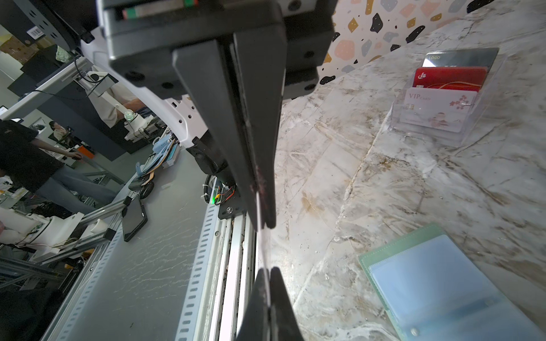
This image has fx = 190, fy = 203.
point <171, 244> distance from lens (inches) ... 17.7
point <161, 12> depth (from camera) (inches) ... 2.9
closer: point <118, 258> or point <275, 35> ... point <275, 35>
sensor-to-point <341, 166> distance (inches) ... 14.2
